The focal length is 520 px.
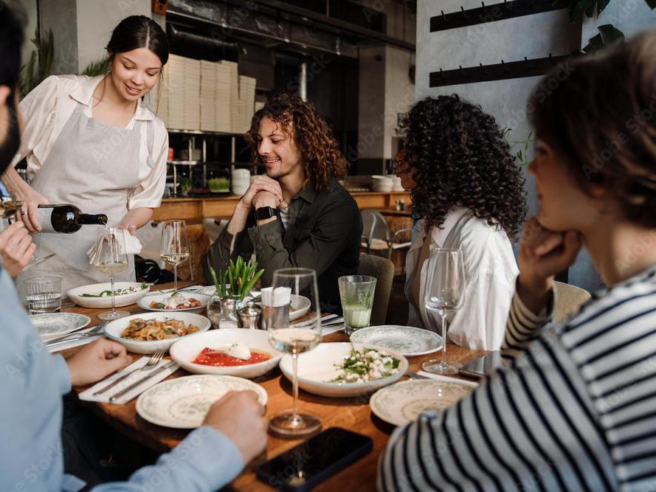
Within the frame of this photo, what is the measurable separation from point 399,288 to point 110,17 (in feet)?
13.1

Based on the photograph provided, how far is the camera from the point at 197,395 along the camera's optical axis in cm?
105

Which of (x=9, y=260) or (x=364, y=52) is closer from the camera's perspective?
(x=9, y=260)

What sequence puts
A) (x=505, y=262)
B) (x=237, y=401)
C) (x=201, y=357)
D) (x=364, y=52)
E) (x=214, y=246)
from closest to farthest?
(x=237, y=401) → (x=201, y=357) → (x=505, y=262) → (x=214, y=246) → (x=364, y=52)

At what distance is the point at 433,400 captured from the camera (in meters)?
1.03

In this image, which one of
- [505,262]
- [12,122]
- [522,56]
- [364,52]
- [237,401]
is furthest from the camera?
[364,52]

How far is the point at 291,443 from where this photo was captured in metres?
0.89

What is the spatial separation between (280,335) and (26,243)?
2.57 ft

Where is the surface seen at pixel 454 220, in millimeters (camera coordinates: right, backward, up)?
(450, -1838, 89)

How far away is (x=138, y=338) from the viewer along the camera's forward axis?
1351 millimetres

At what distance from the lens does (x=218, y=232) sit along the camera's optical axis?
4346mm

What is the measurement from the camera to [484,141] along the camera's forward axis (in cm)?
189

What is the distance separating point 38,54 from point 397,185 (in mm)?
4664

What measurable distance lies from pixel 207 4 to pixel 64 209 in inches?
195

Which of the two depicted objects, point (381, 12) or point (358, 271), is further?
point (381, 12)

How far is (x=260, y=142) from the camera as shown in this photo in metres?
2.38

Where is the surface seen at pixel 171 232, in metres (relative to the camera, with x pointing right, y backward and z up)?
(-0.55, -1.82, 0.05)

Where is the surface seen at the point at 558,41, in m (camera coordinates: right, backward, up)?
(1.34, -3.00, 1.19)

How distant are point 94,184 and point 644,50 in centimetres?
217

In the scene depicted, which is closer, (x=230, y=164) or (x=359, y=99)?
(x=230, y=164)

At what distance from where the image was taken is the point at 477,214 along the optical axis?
5.87 ft

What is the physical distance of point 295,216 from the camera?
235 centimetres

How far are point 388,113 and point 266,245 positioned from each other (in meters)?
7.69
